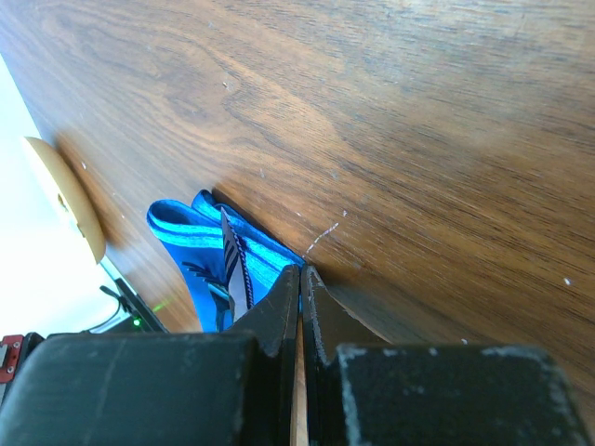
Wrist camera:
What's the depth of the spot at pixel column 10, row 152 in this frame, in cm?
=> 55.5 centimeters
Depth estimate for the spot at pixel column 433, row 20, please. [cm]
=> 7.3 centimeters
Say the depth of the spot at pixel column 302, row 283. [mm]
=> 125 millimeters
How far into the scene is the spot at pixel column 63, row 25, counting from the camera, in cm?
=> 23.8 centimeters
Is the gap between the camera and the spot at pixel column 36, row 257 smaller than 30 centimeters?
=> No
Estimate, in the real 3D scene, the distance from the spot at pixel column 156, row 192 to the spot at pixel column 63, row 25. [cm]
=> 12.3 centimeters
